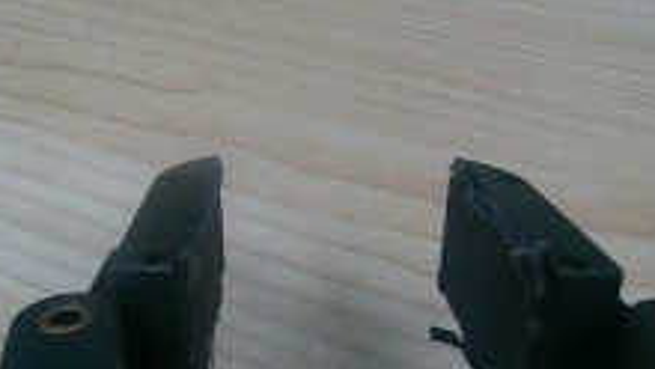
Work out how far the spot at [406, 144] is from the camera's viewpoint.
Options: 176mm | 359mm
176mm
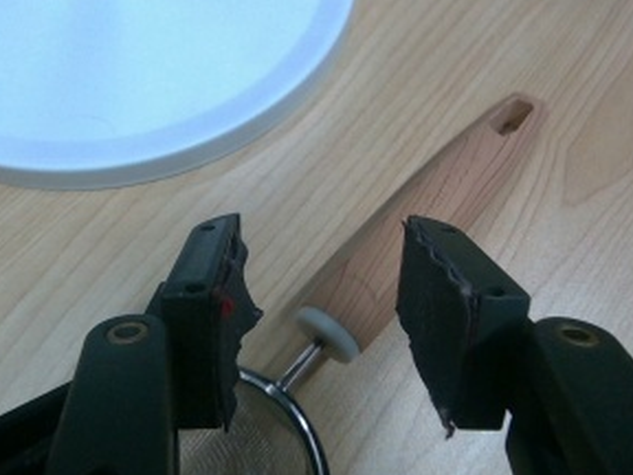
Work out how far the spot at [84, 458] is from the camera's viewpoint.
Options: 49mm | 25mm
49mm
